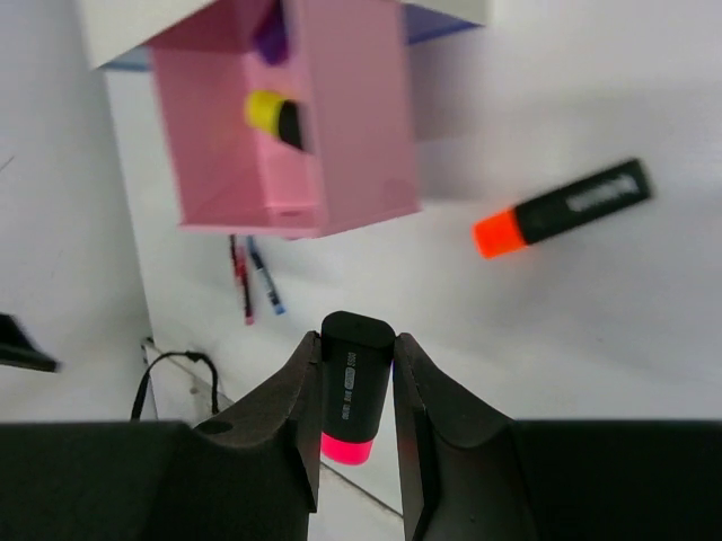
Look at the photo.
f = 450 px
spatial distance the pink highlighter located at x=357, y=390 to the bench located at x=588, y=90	213 mm
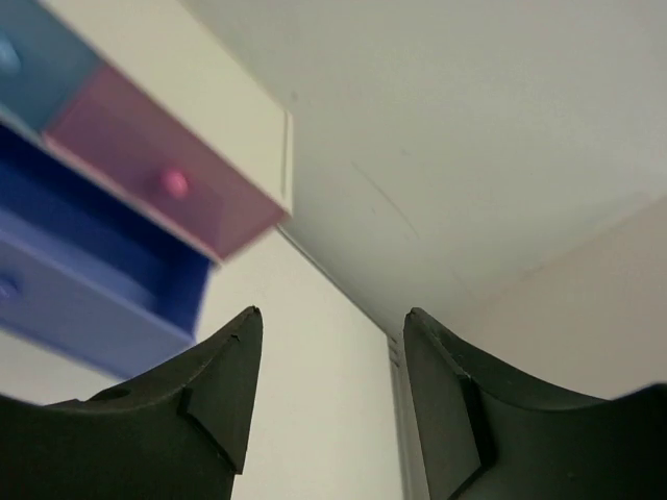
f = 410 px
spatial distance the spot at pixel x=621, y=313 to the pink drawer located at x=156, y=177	633 mm
